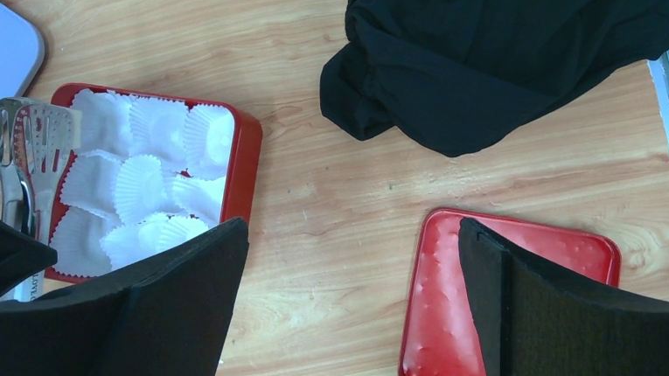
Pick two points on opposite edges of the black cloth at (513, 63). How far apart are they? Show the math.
True span ≈ 27.9 cm
Edges: (327, 63), (629, 63)
Span in pixels = 629 - 327 = 302 px
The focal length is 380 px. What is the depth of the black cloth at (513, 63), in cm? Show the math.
Distance from the camera = focal length × true span / span in pixels = 380 × 27.9 / 302 = 35.1 cm
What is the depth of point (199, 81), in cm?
39.7
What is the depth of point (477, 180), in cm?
37.1
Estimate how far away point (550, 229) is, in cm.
36.1
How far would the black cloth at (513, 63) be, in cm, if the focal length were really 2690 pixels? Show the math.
Distance from the camera = focal length × true span / span in pixels = 2690 × 27.9 / 302 = 248.5 cm
